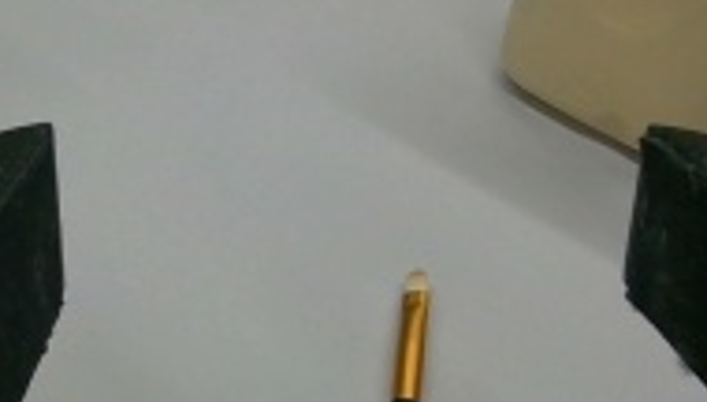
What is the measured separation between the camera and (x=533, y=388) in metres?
0.221

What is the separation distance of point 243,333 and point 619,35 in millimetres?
152

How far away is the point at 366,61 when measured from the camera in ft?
1.033

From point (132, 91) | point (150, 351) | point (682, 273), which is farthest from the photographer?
point (132, 91)

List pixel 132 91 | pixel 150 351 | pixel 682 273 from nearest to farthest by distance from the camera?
1. pixel 682 273
2. pixel 150 351
3. pixel 132 91

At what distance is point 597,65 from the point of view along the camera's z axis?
0.906 feet

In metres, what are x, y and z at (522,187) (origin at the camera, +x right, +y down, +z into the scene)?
(0.055, -0.005, 0.275)

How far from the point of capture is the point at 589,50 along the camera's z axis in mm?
275

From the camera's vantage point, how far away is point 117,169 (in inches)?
10.00

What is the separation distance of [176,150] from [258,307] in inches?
2.67

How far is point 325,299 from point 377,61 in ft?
0.393

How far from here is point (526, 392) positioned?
0.718 feet

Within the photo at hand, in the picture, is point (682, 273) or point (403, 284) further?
point (403, 284)

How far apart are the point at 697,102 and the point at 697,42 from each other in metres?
0.021

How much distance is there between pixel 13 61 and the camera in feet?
0.933

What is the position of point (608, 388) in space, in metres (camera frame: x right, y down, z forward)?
(0.066, 0.048, 0.224)

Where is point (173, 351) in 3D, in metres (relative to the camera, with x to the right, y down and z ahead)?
(-0.047, 0.039, 0.210)

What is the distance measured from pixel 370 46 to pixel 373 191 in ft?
0.272

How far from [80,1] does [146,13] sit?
0.029 meters

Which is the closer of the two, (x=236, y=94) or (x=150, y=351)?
(x=150, y=351)

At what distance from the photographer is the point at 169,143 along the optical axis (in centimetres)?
26.6

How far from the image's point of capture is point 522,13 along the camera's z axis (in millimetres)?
287

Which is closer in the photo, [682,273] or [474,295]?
[682,273]
